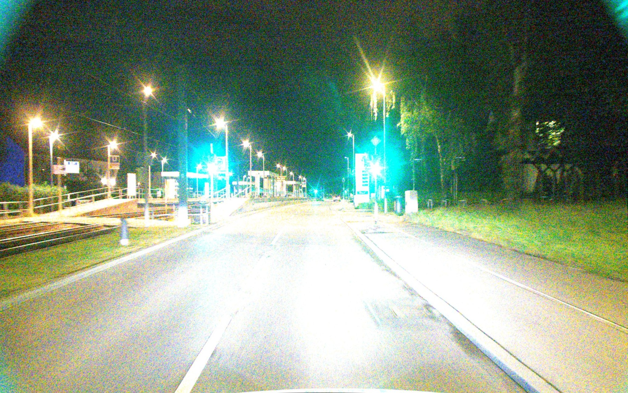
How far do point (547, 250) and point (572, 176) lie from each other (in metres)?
25.7

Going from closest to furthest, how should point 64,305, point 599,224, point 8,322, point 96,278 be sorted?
1. point 8,322
2. point 64,305
3. point 96,278
4. point 599,224

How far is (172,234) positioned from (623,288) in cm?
1234

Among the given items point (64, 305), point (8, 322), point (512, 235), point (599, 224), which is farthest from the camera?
point (512, 235)

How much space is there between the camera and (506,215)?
1428cm

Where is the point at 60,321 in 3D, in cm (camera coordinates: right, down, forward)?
(-295, 139, 600)

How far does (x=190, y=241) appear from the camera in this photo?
15.0 m

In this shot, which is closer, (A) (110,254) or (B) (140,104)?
(A) (110,254)

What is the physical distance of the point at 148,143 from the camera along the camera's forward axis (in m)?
20.9

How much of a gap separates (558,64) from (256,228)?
13082mm

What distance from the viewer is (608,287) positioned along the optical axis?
765cm

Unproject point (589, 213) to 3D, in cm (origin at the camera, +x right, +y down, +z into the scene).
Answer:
(616, 43, 1202)

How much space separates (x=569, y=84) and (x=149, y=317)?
1990cm

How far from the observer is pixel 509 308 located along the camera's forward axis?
653 cm

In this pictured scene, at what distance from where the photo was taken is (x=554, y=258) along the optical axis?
10672 millimetres

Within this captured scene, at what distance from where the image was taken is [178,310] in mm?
6558

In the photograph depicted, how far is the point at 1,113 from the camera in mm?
67958

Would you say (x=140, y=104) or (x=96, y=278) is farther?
(x=140, y=104)

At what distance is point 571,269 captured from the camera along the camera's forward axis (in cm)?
939

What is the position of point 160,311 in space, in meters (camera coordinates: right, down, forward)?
(-1.97, 1.39, 6.52)

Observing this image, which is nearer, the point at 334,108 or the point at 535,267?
the point at 535,267

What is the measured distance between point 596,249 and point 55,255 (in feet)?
35.6

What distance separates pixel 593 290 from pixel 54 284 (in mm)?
7802
